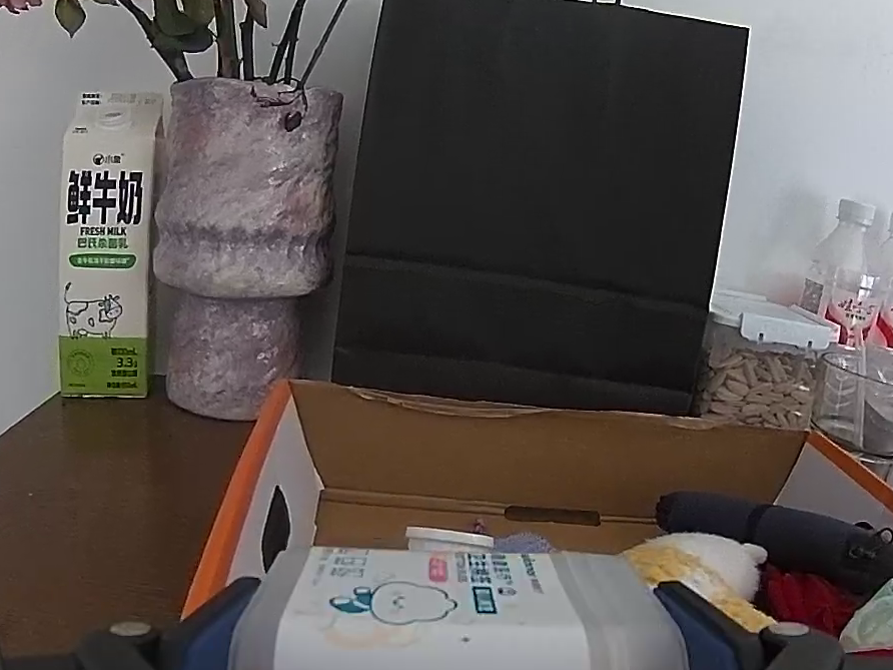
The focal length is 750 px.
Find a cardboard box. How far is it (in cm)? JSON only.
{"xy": [338, 466], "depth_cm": 42.7}
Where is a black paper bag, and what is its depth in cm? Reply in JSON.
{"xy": [545, 150], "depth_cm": 48.5}
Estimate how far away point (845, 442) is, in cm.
50.9
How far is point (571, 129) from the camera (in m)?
0.48
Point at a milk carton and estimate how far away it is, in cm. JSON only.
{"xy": [110, 145], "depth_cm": 48.2}
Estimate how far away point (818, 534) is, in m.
0.33
